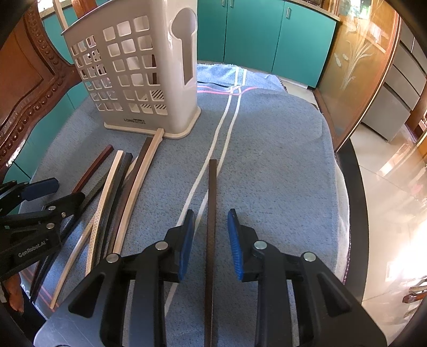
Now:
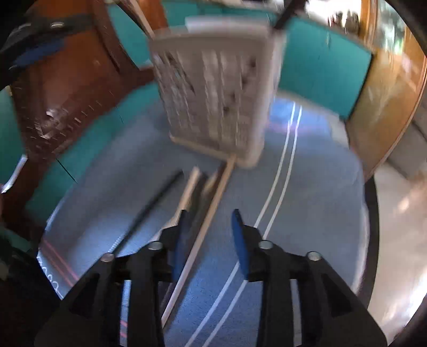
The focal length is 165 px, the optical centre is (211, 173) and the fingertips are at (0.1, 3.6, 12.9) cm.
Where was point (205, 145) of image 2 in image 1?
[133, 123]
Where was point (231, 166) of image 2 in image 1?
[158, 139]
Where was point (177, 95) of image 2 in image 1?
[94, 78]
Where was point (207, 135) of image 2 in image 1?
[130, 112]
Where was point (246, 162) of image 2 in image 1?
[176, 132]
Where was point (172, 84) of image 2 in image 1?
[89, 69]
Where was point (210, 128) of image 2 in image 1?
[130, 103]
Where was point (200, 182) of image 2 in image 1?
[124, 163]
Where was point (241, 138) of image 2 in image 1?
[160, 107]
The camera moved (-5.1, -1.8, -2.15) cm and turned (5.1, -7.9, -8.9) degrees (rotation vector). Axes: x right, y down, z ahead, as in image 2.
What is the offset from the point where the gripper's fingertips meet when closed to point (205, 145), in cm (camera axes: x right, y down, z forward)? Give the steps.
In image 1: (133, 123)
Lens distortion: too large to triangulate
Depth ~ 20.6 cm
Right of the camera = (x - centre x) * depth / focal length = (205 - 211) * 20.6 / 165 = -0.7 cm
Down from the camera = (y - centre y) * depth / focal length = (145 - 173) * 20.6 / 165 = -3.5 cm
From the fingertips = (right, down, depth) - fingertips = (-0.7, -3.5, 20.6) - (0.1, 3.6, 12.9) = (-0.8, -7.1, 7.7) cm
Is that point where the fingertips would close? no
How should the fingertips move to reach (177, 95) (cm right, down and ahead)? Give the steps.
In image 1: (94, 78)
Lens distortion: too large to triangulate
Depth ~ 16.4 cm
Right of the camera ~ -3.8 cm
Down from the camera ~ -8.7 cm
From the fingertips = (right, down, depth) - fingertips = (-3.8, -8.7, 16.4) - (0.1, 3.6, 12.9) = (-3.9, -12.3, 3.5) cm
Is that point where the fingertips would close? no
